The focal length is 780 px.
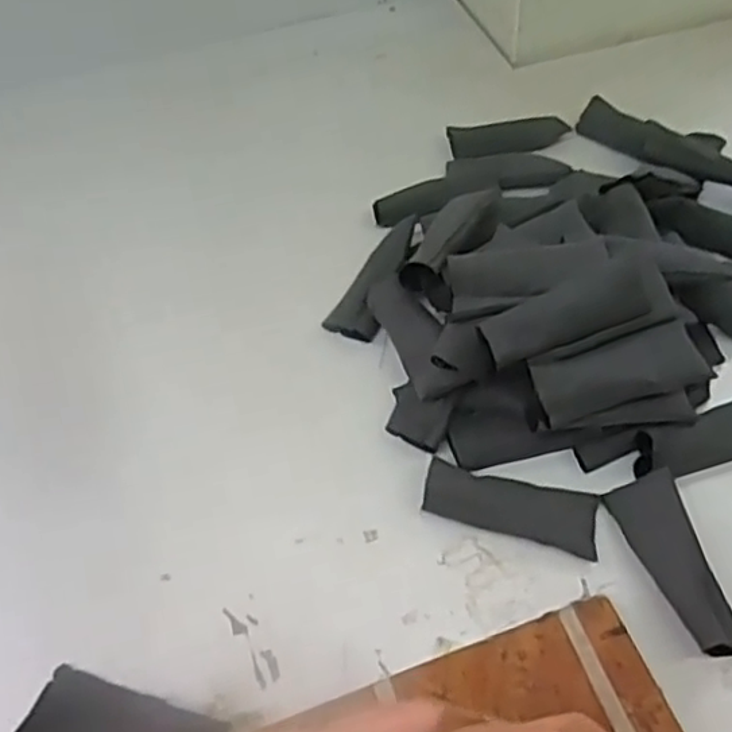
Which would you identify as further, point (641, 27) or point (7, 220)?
point (641, 27)

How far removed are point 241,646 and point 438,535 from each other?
13.3 centimetres

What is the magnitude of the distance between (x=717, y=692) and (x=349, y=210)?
43.3 cm

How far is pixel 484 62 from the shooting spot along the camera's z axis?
0.783 metres

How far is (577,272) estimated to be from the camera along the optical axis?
0.484 metres

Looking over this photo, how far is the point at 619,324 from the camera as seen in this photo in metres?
0.477

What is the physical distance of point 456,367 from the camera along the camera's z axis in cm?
48.8

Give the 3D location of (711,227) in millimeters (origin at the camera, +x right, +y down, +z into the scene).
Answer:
(266, -107, 601)

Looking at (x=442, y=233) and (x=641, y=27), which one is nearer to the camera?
(x=442, y=233)

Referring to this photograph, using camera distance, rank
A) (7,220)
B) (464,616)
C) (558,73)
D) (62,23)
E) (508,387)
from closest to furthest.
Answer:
1. (464,616)
2. (508,387)
3. (7,220)
4. (558,73)
5. (62,23)

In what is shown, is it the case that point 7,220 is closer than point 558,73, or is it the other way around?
point 7,220

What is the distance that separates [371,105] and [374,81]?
42 mm

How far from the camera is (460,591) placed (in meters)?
0.464

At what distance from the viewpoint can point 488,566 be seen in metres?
0.473

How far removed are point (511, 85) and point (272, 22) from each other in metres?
0.321

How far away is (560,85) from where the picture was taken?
75.7cm

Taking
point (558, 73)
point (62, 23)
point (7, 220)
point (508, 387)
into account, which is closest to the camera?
point (508, 387)

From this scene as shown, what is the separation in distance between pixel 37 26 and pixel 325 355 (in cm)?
57.6

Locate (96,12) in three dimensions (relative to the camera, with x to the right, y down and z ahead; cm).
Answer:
(-30.6, -40.1, 87.8)

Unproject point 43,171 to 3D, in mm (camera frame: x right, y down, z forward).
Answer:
(-314, -189, 758)

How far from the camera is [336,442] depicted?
20.77 inches

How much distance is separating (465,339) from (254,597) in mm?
203

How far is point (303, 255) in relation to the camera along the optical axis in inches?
24.84
